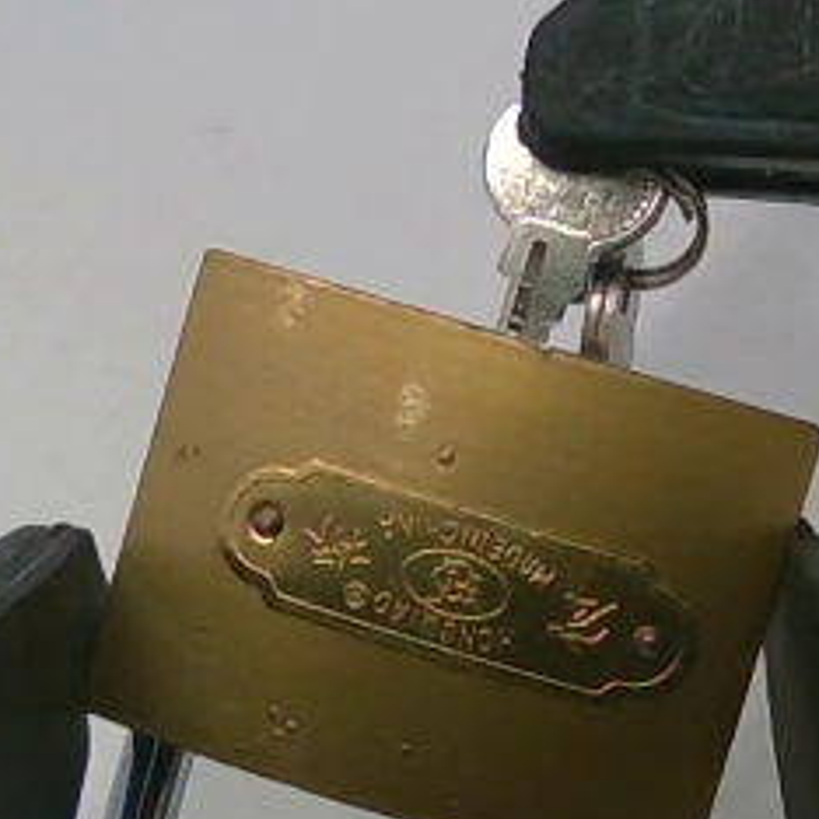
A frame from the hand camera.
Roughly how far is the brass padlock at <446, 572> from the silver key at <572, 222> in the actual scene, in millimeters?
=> ~38 mm.
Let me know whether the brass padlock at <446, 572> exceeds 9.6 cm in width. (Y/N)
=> N.
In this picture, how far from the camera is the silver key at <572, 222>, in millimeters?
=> ~139 mm.
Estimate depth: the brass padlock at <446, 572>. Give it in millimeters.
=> ~133 mm.
